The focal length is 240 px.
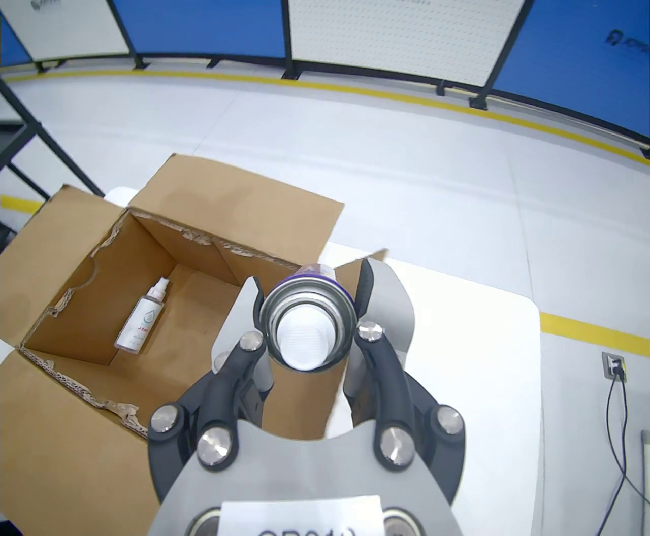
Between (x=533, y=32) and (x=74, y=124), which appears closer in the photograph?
(x=533, y=32)

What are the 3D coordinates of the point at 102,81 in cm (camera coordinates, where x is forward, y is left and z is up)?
(195.0, 188.2, 163.4)

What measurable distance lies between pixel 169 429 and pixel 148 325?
0.427 m

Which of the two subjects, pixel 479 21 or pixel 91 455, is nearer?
pixel 91 455

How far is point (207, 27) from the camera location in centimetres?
172.0

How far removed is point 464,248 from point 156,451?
1395 mm

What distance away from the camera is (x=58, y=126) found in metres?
1.643

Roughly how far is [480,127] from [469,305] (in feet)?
5.968

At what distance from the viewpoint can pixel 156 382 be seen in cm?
38.8

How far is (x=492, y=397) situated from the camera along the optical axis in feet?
1.249

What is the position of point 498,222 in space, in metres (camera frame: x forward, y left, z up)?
(1.286, -0.980, 0.243)

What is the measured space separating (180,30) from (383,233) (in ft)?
7.477

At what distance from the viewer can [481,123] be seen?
1666 mm

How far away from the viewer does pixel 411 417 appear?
0.062m

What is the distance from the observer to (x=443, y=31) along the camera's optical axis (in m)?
1.487

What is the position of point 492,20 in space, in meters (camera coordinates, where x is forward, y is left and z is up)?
(1.347, -1.101, 1.564)

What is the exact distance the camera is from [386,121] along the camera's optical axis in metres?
1.664

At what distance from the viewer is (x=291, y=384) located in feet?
1.259

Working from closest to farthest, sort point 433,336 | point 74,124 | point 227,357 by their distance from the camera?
point 227,357
point 433,336
point 74,124

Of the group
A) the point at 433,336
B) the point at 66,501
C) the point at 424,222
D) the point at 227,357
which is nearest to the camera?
the point at 227,357

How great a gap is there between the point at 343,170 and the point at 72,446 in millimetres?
1489

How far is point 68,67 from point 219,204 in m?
3.545

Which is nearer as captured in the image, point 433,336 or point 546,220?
point 433,336
